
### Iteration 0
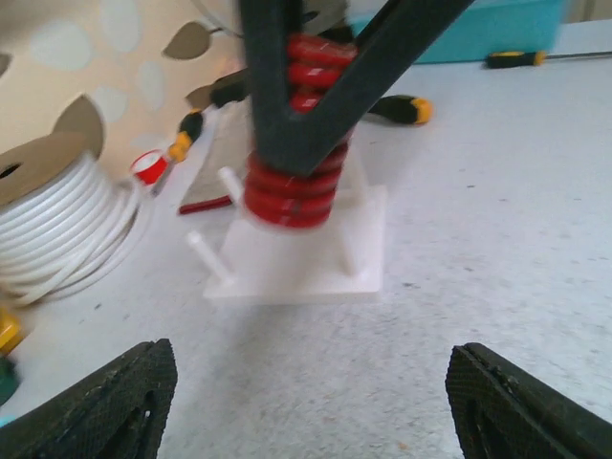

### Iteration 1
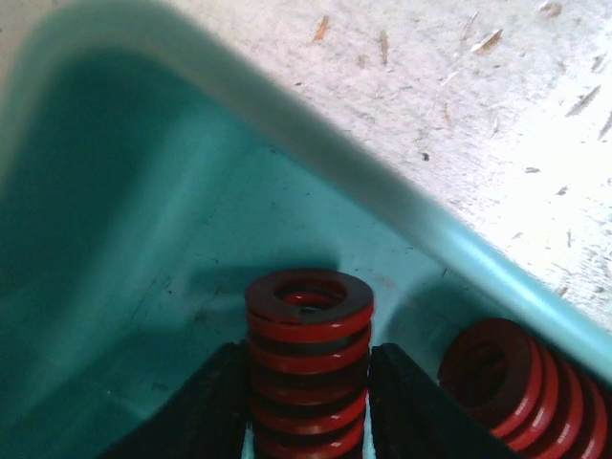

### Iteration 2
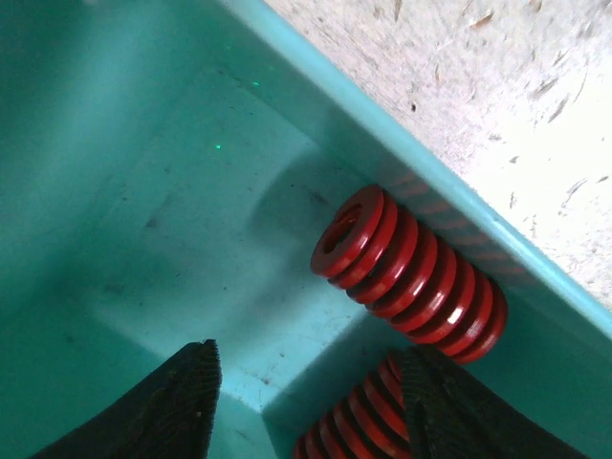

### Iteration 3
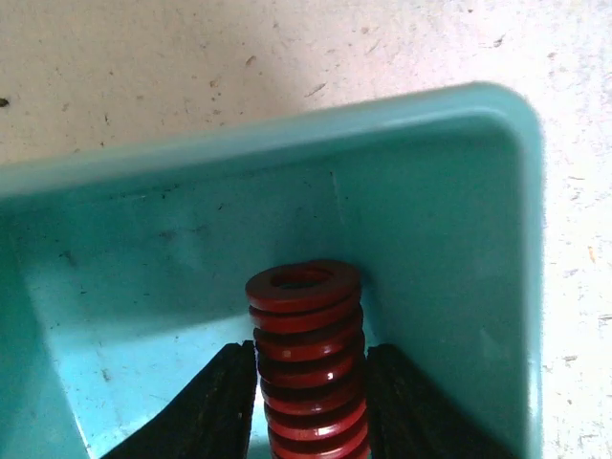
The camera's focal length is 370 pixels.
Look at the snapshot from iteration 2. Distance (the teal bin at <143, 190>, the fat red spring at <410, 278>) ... 8 cm.
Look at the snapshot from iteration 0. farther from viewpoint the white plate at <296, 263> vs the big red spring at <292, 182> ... The white plate.
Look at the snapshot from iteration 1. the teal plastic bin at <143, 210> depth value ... 10 cm.
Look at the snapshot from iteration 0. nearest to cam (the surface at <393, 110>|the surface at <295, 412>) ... The surface at <295, 412>.
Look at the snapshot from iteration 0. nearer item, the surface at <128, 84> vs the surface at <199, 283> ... The surface at <199, 283>.
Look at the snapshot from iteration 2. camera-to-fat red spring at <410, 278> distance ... 9 cm.
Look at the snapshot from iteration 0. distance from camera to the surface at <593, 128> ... 33 cm.
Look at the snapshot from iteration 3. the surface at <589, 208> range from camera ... 13 cm.
